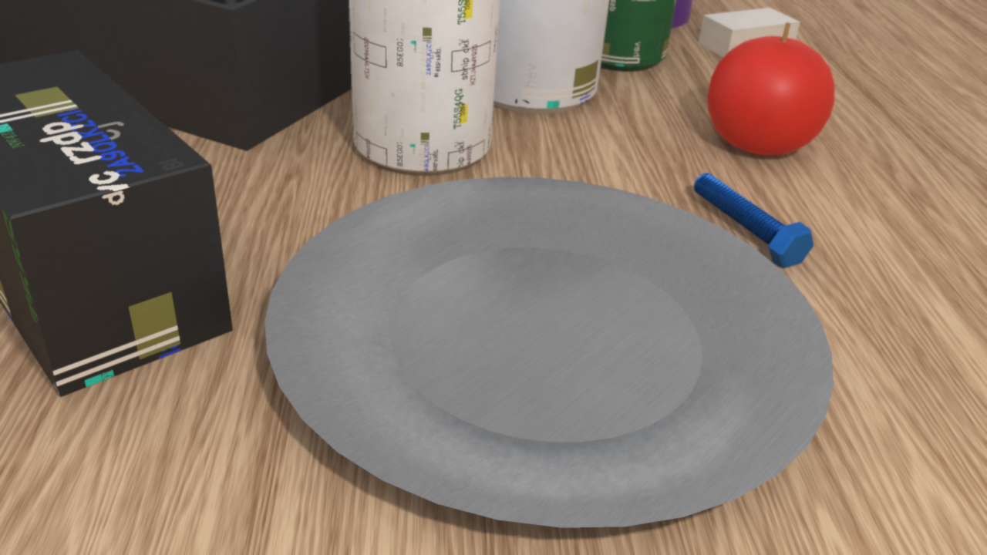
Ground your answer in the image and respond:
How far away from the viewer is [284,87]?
486 mm

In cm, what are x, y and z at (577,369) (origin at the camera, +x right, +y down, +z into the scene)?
(3.2, 3.4, 33.6)

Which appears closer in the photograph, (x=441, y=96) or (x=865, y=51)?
(x=441, y=96)

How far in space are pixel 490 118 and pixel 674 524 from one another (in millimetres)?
253

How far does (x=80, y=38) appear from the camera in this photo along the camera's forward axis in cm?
48.6

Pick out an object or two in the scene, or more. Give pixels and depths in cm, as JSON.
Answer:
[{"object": "box", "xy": [102, 226], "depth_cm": 29.2}, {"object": "bolt", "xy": [758, 222], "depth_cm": 41.9}]

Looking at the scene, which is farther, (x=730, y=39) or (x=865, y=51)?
(x=865, y=51)

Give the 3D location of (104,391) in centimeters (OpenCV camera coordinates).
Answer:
(-13.7, 4.0, 31.7)

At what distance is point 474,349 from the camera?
0.342m

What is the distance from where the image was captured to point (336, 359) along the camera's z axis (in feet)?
1.054

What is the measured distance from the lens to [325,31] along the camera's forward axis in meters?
0.505

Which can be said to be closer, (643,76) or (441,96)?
(441,96)

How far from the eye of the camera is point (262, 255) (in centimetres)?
39.3

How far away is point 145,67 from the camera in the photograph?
475 millimetres

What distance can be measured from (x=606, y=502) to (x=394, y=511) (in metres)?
0.066

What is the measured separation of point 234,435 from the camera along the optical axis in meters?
0.303

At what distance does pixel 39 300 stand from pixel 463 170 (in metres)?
0.231

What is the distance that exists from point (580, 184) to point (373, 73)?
0.114 m
